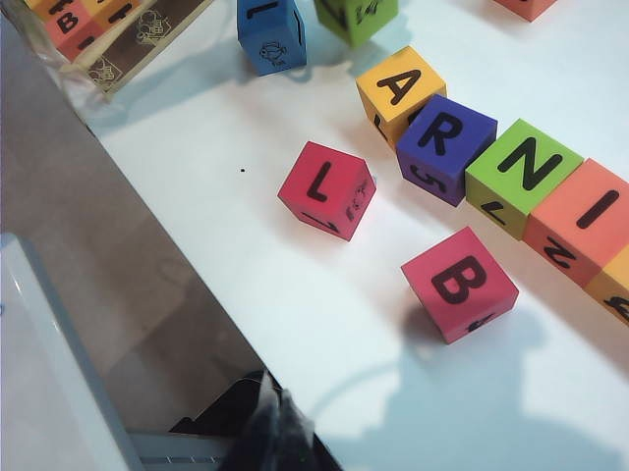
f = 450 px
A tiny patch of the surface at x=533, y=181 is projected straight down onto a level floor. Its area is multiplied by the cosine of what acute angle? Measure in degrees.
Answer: 1°
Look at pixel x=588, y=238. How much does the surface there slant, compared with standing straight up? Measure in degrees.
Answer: 89°
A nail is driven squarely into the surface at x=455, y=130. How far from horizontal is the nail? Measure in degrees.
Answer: 90°
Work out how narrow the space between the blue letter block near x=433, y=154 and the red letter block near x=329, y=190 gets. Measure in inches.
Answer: 0.9 inches
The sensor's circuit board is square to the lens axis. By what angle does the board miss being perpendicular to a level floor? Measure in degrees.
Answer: 63°
